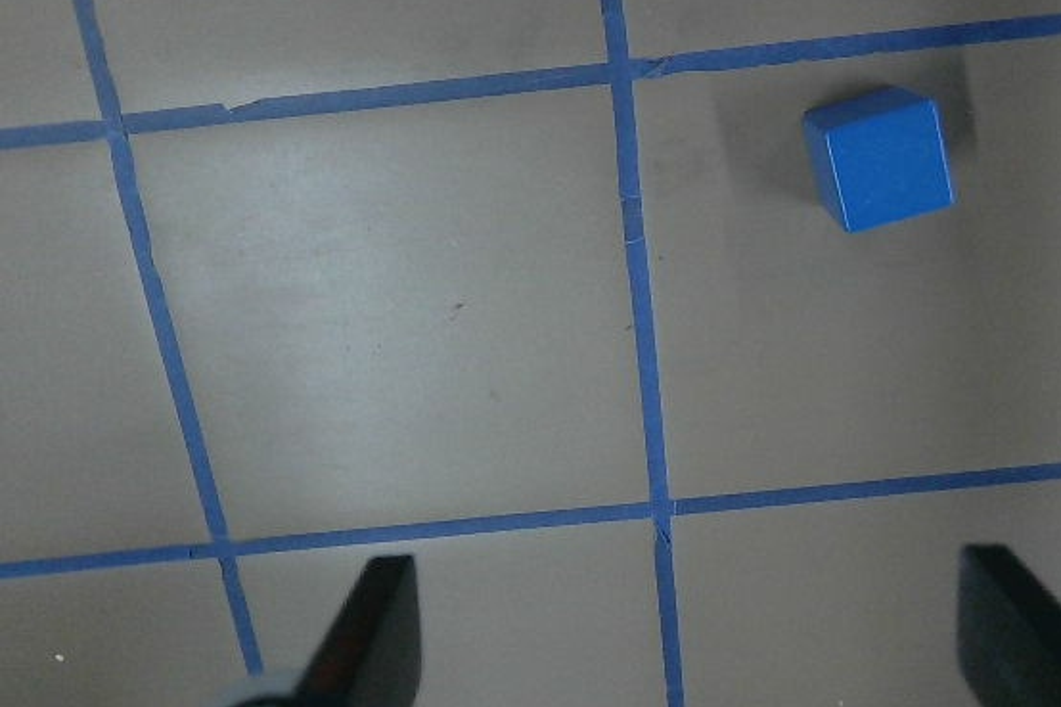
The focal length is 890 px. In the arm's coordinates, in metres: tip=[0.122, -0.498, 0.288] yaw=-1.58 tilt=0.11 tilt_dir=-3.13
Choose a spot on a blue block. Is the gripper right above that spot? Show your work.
Blue block: at (878, 158)
Where the gripper would land: (640, 234)
Offset right in the image: about 0.102 m
Offset up in the image: about 0.042 m
Image right, in the arm's axes = (cos(yaw), sin(yaw)) = (cos(-1.58), sin(-1.58)) = (-0.009, -1.000)
Image up, in the arm's axes = (-sin(yaw), cos(yaw)) = (1.000, -0.009)
Move = offset right * image right + offset up * image up = 0.102 * (-0.009, -1.000) + 0.042 * (1.000, -0.009) = (0.041, -0.102) m
Goal = tip + move = (0.122, -0.498) + (0.041, -0.102) = (0.163, -0.600) m
Distance to move = sqrt(0.041^2 + (-0.102)^2) = 0.110 m
Lined up (within 0.02 m)? 0.110 >= 0.02, so no
